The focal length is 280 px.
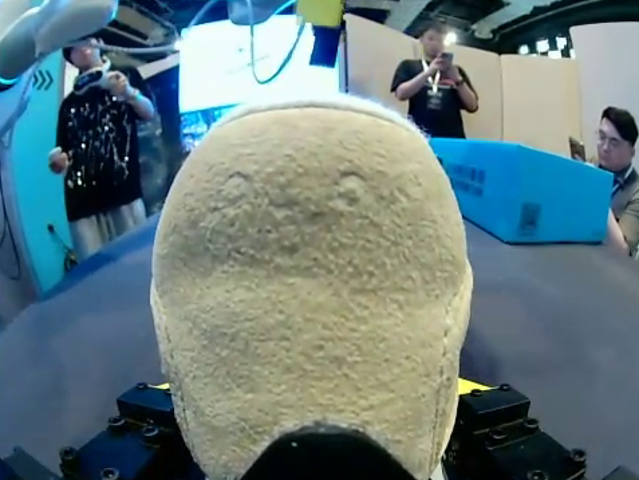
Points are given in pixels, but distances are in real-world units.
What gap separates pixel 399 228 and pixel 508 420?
7.0cm

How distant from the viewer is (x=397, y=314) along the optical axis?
0.054 m

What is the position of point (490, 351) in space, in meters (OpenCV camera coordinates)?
(0.114, 0.071, 0.150)

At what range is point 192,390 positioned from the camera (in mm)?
53

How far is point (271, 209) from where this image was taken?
0.177ft

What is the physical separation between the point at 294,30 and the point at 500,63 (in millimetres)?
1826

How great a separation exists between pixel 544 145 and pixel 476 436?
102.84 inches

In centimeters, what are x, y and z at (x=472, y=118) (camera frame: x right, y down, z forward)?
(128.4, -107.2, 200.3)

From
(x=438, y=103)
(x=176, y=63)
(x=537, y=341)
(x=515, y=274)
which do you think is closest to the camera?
(x=537, y=341)

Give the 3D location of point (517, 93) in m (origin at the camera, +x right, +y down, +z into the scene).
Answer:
(1.700, -1.345, 1.770)

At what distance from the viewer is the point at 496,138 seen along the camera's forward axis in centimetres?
204.4

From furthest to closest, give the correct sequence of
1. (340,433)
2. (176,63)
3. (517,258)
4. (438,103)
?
(176,63)
(438,103)
(517,258)
(340,433)

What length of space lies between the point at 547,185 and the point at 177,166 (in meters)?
2.374

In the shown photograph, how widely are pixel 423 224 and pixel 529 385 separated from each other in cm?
14.8

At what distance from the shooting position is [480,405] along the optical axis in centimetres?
6.5

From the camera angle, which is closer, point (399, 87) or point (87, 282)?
point (87, 282)

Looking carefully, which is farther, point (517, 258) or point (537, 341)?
point (517, 258)

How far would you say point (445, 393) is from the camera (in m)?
0.056

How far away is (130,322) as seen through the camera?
194 millimetres

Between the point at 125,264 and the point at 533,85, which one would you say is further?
the point at 533,85

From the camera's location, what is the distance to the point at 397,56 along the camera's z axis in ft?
5.735

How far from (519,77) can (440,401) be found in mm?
2791

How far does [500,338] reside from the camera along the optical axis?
161 millimetres
